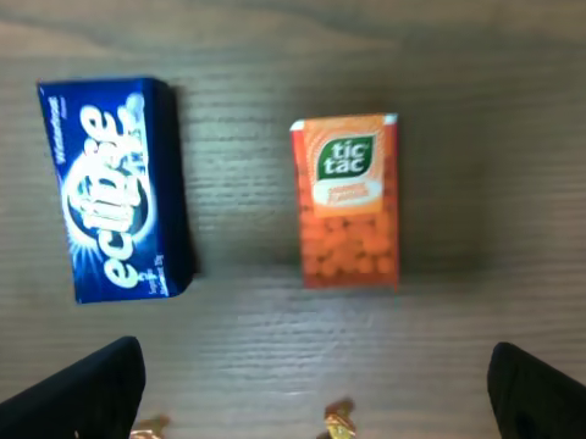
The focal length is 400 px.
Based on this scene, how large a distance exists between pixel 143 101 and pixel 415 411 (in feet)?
0.585

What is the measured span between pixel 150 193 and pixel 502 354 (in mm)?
119

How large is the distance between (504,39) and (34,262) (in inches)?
8.53

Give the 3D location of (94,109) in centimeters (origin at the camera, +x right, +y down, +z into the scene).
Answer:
(-6.8, -3.8, 13.8)

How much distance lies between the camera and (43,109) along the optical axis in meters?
0.138

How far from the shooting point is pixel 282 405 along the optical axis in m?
0.183

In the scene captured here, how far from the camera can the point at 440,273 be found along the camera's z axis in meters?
0.175

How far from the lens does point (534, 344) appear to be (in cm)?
18.1

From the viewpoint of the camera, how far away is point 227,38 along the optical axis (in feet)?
0.515

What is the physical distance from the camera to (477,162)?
0.549 feet

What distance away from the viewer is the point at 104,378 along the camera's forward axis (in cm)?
8.6

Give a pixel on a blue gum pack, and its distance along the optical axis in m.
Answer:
(115, 188), 0.141 m

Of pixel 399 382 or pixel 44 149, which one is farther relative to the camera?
pixel 399 382

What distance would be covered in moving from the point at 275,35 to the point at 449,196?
0.324 feet

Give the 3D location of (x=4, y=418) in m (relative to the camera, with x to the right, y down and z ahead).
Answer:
(-0.047, 0.032, 0.065)

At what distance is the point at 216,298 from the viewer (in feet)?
0.571
